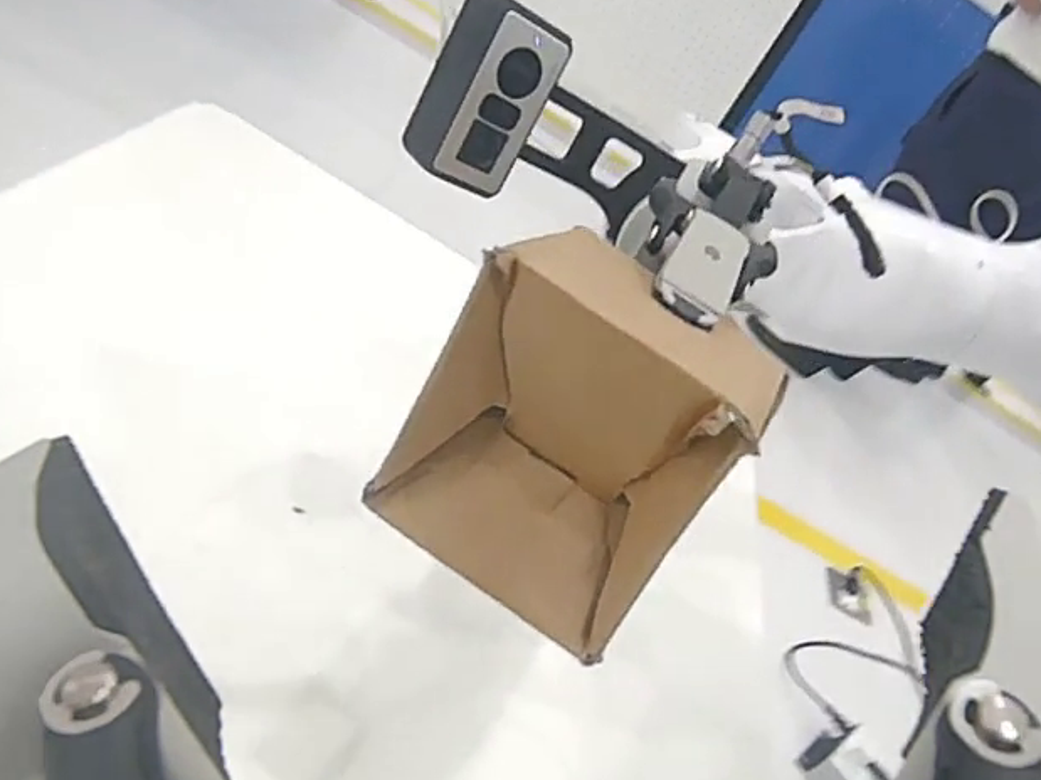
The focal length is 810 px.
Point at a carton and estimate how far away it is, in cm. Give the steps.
Location: (560, 399)
Opposite edges: (445, 344), (693, 520)
Span in the image = √((693 − 445)² + (520 − 344)²) = 304 px
Real span ≈ 7.4 cm
Depth = focal length × real span ÷ span in the image = 810 × 7.4 ÷ 304 = 19.7 cm
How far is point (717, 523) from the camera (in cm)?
67.0
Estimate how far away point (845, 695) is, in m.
1.591
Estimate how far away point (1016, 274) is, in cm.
43.6
